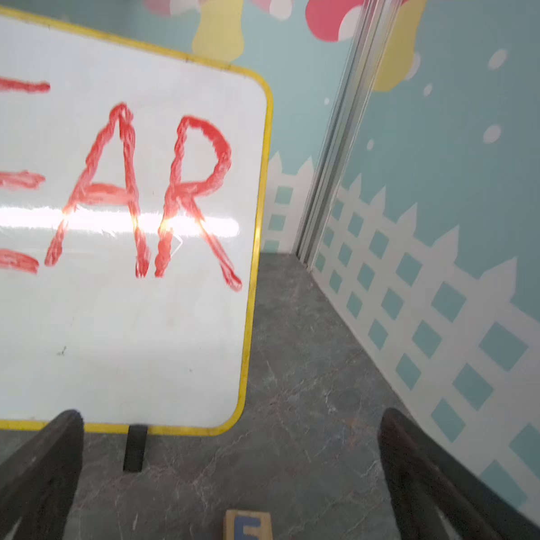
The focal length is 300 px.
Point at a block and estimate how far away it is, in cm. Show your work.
Location: (242, 518)
Opposite edges: (223, 524), (271, 524)
Span in pixels = 271 - 223 = 48 px
Actual span ≈ 3.1 cm
Distance from the camera = focal length * actual span / span in pixels = 300 * 3.1 / 48 = 19.4 cm
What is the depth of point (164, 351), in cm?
23.8
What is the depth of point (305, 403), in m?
0.29
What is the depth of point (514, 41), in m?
0.26
